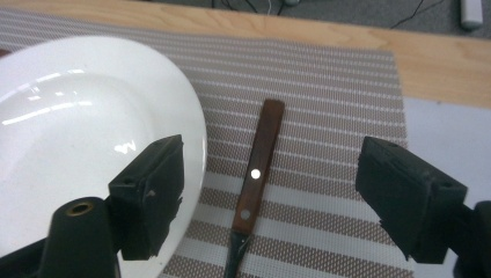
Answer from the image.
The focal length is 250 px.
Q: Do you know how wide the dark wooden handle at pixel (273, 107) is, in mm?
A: 12 mm
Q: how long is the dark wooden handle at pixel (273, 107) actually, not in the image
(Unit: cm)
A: 10 cm
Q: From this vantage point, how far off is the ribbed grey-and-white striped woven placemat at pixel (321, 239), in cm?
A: 15 cm
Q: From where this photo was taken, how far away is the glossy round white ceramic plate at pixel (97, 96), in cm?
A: 20 cm
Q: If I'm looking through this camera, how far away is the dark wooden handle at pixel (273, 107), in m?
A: 0.19 m
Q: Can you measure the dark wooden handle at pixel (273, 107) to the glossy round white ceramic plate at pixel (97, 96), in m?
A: 0.14 m
